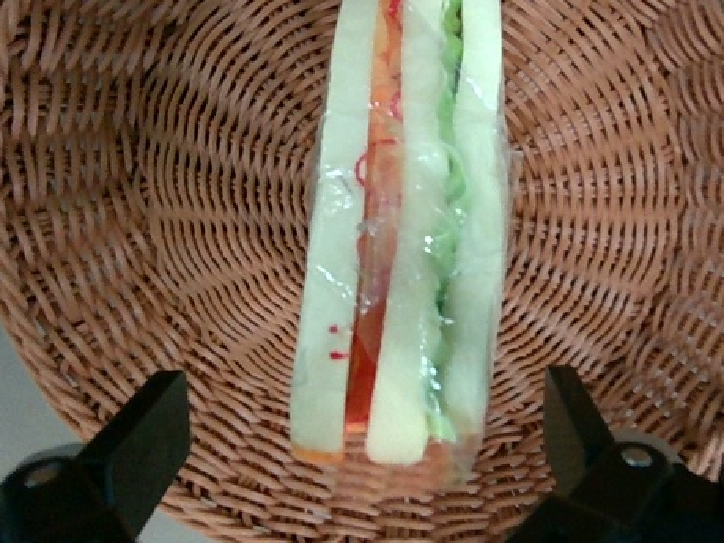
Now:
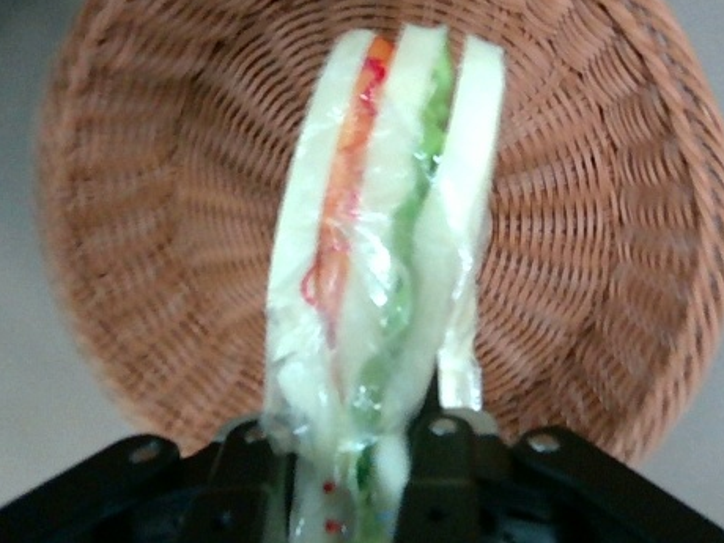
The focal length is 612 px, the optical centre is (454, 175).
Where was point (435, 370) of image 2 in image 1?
moved
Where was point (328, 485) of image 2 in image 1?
moved
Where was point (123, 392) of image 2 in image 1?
hidden
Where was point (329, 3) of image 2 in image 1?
out of view
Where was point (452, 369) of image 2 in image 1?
moved
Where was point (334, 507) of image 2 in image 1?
moved
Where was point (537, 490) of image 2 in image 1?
on the gripper
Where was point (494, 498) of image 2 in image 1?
on the gripper
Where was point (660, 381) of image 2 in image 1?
out of view
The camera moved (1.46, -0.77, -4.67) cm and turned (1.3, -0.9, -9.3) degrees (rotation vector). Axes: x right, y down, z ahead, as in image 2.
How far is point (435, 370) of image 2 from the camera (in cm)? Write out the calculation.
Match in image 1: it moved, so can't triangulate
Depth: about 13.2 cm
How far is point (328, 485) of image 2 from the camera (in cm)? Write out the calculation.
Match in image 1: it moved, so can't triangulate
Depth: about 12.1 cm
